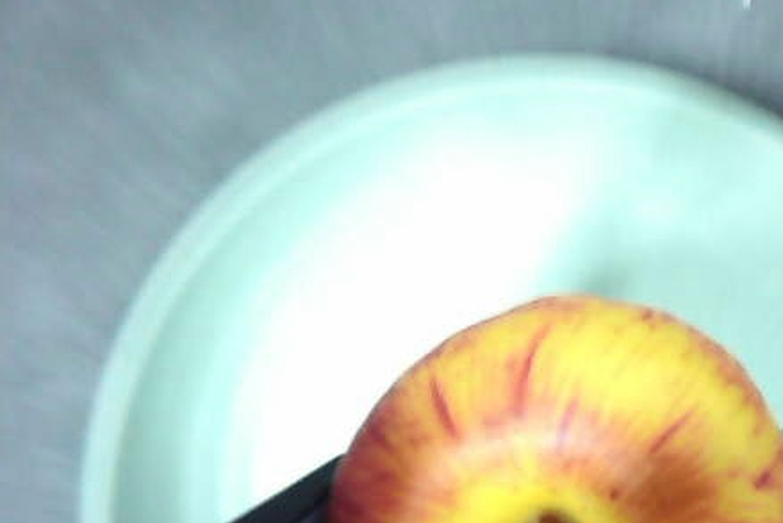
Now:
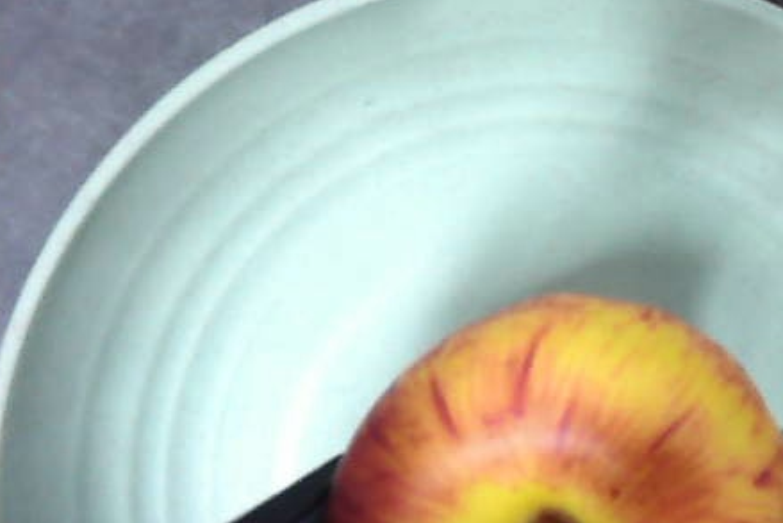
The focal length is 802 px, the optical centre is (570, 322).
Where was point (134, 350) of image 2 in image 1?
[217, 373]
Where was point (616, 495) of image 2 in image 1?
moved
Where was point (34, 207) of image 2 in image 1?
[134, 265]
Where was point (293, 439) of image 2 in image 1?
[340, 445]
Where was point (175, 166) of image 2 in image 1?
[254, 228]
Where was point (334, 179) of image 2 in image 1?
[373, 235]
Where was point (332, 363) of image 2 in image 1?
[371, 382]
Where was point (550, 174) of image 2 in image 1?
[543, 227]
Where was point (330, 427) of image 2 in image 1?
hidden
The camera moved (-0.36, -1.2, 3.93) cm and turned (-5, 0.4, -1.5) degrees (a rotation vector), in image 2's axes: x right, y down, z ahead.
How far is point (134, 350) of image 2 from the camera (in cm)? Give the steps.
In image 1: (217, 373)
Lens distortion: small
Without the rotation = (217, 373) rotated by (5, -0.4, 1.5) degrees = (210, 294)
Disparity in x = 210 - 134 = 76 px
Pixels from centre = 210 - 570 = -360 px
Depth = (focal length · move right - pixels from centre · move ahead) / disparity = (802 · (-0.36) - (-360) · 3.93) / 76 = (-288.72 - (-1414.8)) / 76 = 1126.08 / 76 = 14.8 cm
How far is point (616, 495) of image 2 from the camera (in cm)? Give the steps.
In image 1: it moved, so can't triangulate
Depth by eye ≈ 9.9 cm
